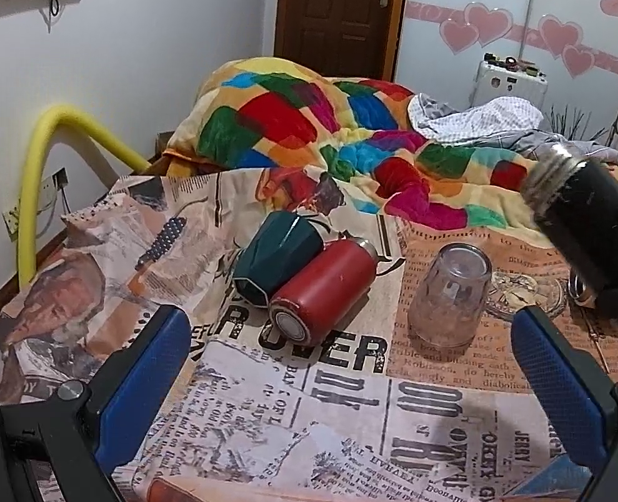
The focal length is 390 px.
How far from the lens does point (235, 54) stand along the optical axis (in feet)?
7.421

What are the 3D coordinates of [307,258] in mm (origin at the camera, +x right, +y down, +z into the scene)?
(-1, 7, 380)

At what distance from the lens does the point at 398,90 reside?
3.542 ft

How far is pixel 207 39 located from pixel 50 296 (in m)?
1.900

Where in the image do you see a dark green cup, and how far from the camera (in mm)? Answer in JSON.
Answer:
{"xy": [274, 254], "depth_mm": 367}

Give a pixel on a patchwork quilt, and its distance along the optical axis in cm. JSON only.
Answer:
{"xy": [350, 134], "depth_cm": 94.2}

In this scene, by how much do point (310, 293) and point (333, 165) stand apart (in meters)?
0.534

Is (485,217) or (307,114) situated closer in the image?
(485,217)

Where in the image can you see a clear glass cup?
(450, 296)

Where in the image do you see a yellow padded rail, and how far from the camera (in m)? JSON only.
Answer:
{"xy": [37, 171], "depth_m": 0.961}

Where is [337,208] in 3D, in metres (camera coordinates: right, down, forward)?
(0.044, -0.067, 0.600)

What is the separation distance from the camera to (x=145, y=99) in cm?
152.5

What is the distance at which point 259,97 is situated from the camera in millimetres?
798

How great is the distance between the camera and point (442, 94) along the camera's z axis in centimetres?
196.9

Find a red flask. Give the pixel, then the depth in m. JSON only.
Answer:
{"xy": [318, 296], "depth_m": 0.335}

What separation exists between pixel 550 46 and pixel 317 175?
1913 mm

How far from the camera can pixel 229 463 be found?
26.4 centimetres

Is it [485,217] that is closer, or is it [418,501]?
[418,501]

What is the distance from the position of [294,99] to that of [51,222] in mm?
981

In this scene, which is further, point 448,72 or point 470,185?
point 448,72

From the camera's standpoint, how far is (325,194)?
60.4 cm

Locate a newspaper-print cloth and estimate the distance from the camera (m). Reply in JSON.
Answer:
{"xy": [350, 397], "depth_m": 0.313}

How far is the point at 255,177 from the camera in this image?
0.672 meters
